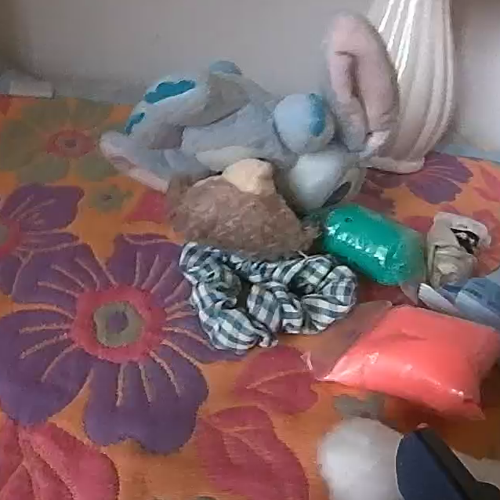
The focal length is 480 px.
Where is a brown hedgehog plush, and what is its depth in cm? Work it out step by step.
Position in the image: (237, 219)
Edges: (183, 237), (285, 200)
Size in pixels = √((285 - 183)² + (237 - 200)²) = 109 px
Real size ≈ 4.4 cm
Distance from the camera = focal length × real size / size in pixels = 480 × 4.4 / 109 = 19.4 cm
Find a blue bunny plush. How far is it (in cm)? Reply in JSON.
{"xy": [252, 137], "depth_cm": 18.5}
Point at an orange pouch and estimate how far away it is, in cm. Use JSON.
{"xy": [413, 356], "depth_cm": 15.9}
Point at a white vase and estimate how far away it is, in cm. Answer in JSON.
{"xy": [413, 27], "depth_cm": 25.1}
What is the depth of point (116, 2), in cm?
36.0
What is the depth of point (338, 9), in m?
0.347
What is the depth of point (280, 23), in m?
0.363
